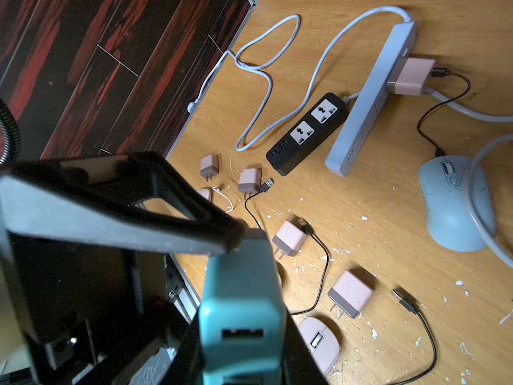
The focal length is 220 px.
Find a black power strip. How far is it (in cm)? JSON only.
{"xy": [325, 116], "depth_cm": 37.7}
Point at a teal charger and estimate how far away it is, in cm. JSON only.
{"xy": [242, 310], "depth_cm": 6.4}
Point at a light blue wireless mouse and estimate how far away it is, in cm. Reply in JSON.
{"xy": [452, 229], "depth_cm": 24.8}
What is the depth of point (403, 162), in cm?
31.8
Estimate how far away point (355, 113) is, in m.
0.333
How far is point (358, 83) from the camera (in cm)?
39.1
